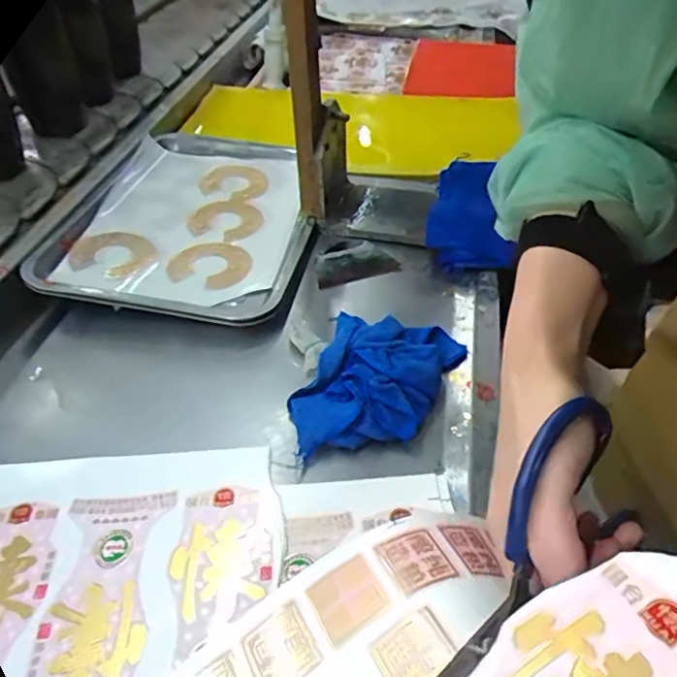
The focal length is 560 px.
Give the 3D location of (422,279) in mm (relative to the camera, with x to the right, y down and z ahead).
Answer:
(88, -61, 584)

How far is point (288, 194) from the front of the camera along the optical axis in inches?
27.65

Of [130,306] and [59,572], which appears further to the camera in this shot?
[130,306]

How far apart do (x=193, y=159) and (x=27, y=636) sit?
1.902ft

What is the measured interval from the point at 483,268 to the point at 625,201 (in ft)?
0.879

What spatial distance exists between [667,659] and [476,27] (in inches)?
52.54

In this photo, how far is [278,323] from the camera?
0.518 m

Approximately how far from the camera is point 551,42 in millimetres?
284

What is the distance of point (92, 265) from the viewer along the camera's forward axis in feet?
1.853

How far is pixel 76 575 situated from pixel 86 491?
0.206 feet

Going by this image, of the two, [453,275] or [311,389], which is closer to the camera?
[311,389]

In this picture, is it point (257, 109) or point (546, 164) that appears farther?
point (257, 109)

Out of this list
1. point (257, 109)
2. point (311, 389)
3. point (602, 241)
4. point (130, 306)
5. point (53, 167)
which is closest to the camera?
point (602, 241)

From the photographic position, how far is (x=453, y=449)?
424mm

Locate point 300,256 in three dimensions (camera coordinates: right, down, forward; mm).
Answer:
(-40, -86, 590)

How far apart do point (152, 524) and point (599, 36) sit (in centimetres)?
38.5

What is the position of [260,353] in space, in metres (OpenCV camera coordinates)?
(-0.072, 0.014, 0.517)

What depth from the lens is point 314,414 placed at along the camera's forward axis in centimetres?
43.2

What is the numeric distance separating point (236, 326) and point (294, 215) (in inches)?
8.36

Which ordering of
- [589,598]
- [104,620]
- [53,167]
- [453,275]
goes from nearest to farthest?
1. [589,598]
2. [104,620]
3. [453,275]
4. [53,167]

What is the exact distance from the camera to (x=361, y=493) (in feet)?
1.313

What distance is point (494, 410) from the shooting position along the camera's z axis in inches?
17.69

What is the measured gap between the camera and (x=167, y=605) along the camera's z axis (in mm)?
347
